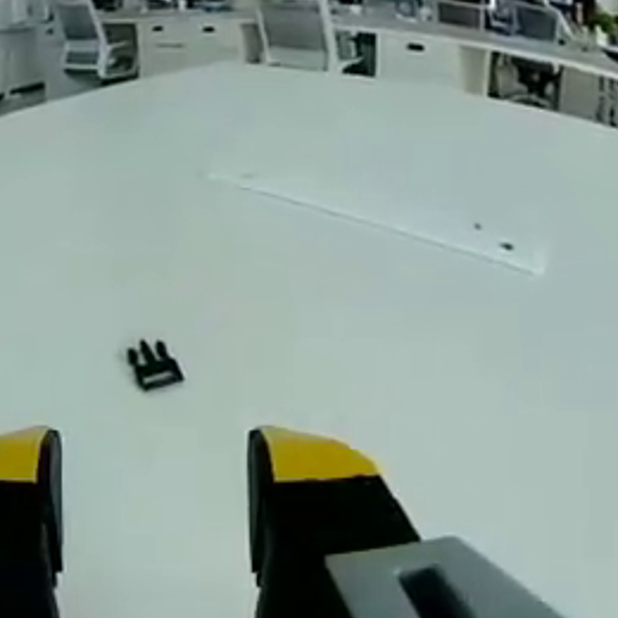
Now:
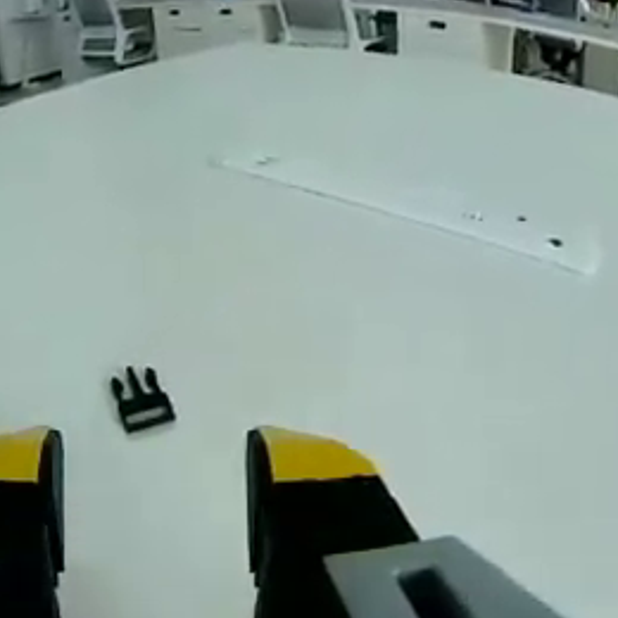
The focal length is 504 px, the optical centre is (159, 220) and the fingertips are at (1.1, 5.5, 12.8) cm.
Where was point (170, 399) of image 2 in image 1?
[178, 365]
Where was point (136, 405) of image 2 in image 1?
[150, 369]
